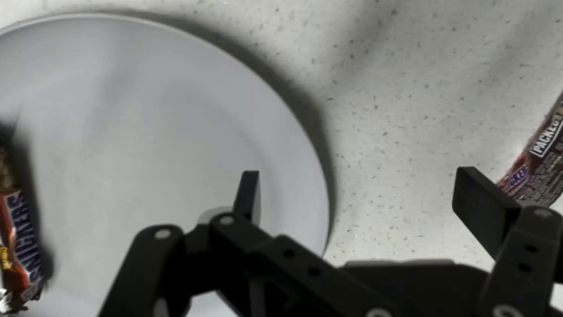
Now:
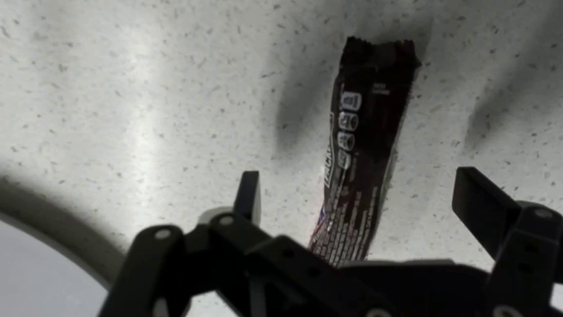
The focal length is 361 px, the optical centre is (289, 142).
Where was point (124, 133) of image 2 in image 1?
[401, 76]
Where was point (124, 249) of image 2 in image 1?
[336, 171]
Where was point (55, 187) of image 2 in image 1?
[320, 102]
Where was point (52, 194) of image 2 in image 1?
[314, 107]
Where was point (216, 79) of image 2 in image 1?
[489, 57]
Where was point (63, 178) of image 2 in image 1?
[332, 97]
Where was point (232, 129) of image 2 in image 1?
[477, 97]
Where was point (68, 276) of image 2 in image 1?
[282, 181]
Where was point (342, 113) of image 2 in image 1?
out of view
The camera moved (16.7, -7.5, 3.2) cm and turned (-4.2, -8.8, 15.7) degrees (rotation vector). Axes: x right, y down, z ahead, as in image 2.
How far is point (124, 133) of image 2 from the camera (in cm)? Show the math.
Match in image 1: (401, 76)
Lens distortion: small
Without the rotation = (401, 76) rotated by (4.2, 8.8, -15.7) degrees = (439, 6)
Parallax in x = 439 - 124 = 315 px
Pixels from centre = 439 - 289 = 150 px
Depth = (focal length · move right - pixels from centre · move ahead) / parallax = (361 · 16.7 - 150 · 3.2) / 315 = (6028.7 - 480) / 315 = 5548.7 / 315 = 17.6 cm
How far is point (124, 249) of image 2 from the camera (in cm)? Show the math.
Match in image 1: (336, 171)
Lens distortion: small
Without the rotation = (336, 171) rotated by (4.2, 8.8, -15.7) degrees = (396, 123)
Parallax in x = 396 - 124 = 272 px
Pixels from centre = 396 - 289 = 107 px
Depth = (focal length · move right - pixels from centre · move ahead) / parallax = (361 · 16.7 - 107 · 3.2) / 272 = (6028.7 - 342.4) / 272 = 5686.3 / 272 = 20.9 cm
